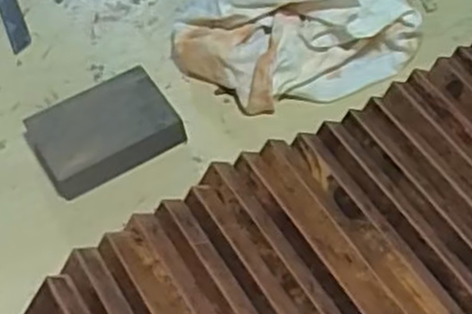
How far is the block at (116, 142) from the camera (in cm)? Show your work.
Edge pixels: (39, 164), (168, 100)
Real size ≈ 10.7 cm
Size in pixels = sqrt((168 - 39)^2 + (164 - 100)^2) = 144 px
Focal length ≈ 730 px
Distance from the camera = focal length * real size / size in pixels = 730 * 10.7 / 144 = 54.2 cm
